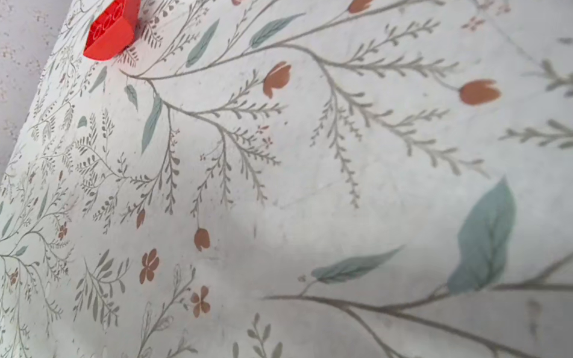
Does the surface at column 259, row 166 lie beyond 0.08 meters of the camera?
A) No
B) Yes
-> B
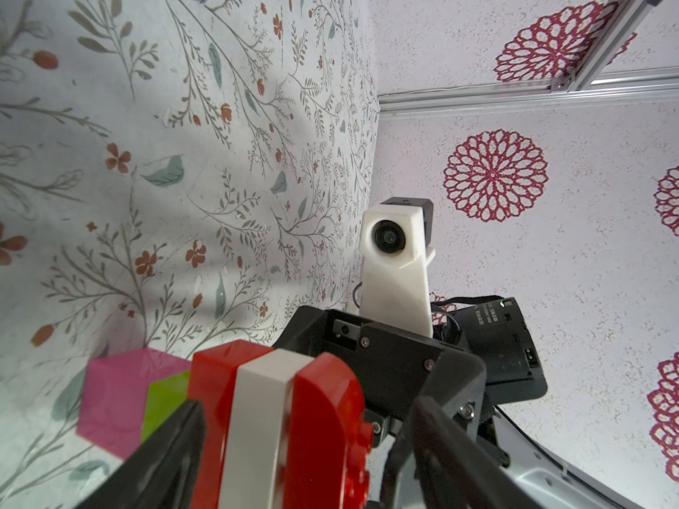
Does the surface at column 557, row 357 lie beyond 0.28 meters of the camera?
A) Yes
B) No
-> A
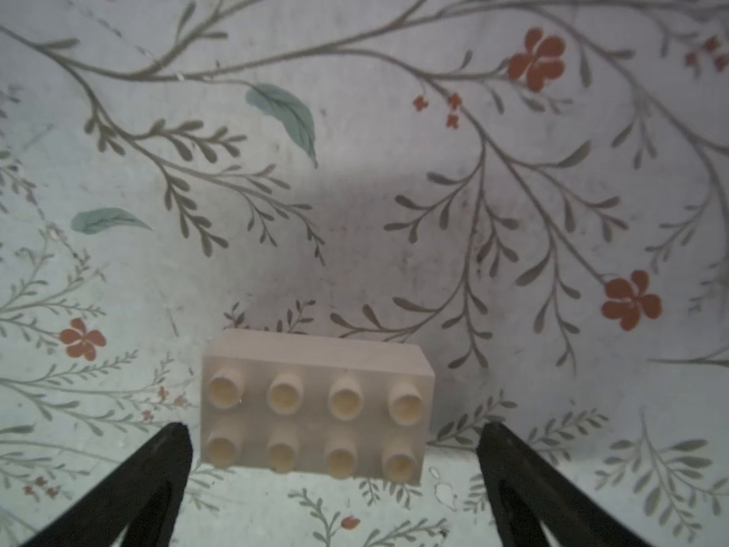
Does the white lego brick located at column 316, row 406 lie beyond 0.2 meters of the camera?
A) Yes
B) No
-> B
